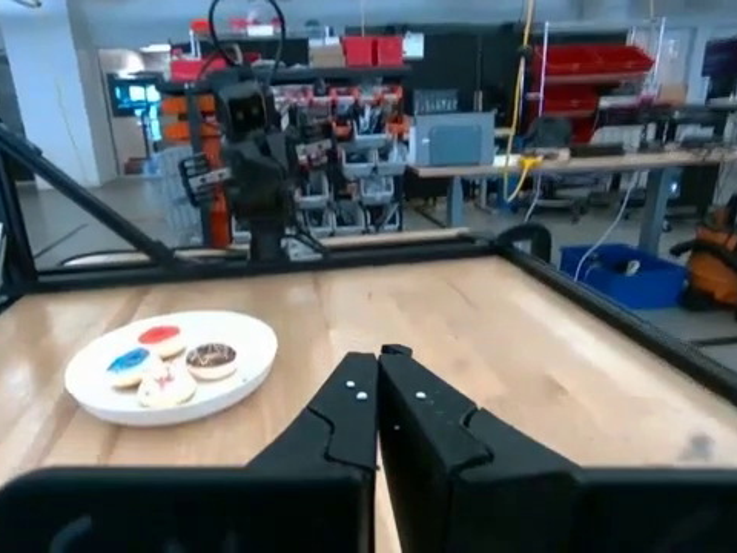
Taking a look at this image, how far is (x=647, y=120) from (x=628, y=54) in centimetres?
94.3

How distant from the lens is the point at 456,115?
209.4 centimetres

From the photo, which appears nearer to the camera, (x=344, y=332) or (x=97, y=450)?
(x=97, y=450)

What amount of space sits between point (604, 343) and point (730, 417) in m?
0.128

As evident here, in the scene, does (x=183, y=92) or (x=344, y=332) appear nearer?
(x=344, y=332)

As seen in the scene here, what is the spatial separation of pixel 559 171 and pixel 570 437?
6.470 feet

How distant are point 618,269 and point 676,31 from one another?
104.82 inches

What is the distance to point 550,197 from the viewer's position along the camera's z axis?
11.836ft

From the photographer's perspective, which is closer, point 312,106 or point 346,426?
point 346,426

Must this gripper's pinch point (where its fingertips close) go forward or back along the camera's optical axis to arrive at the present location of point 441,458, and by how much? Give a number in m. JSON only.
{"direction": "back", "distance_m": 0.046}

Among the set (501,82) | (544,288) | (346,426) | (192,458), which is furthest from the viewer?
(501,82)

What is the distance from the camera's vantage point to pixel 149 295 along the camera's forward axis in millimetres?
653

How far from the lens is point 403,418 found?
0.266 feet

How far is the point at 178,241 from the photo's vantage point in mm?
2308

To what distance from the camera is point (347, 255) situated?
0.756 meters

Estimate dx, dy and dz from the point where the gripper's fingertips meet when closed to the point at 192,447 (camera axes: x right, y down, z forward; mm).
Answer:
(-132, 109, 250)

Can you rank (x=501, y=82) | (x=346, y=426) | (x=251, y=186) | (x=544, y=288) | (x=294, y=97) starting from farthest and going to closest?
(x=501, y=82), (x=294, y=97), (x=544, y=288), (x=251, y=186), (x=346, y=426)

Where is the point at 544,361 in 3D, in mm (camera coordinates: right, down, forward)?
(164, 80, 483)

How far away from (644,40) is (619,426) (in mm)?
4307

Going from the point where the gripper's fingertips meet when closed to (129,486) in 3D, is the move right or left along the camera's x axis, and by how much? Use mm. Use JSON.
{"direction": "left", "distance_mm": 18}

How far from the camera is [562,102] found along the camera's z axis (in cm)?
366.7

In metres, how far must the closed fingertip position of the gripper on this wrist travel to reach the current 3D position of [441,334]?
0.440

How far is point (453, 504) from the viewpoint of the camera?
0.060 m

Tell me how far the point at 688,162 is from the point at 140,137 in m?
4.010

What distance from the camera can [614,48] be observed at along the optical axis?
3.586 meters

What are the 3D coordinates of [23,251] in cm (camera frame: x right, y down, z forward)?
(-48.0, -3.5, 64.8)

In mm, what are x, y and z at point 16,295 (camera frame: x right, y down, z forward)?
(-493, 27, 650)
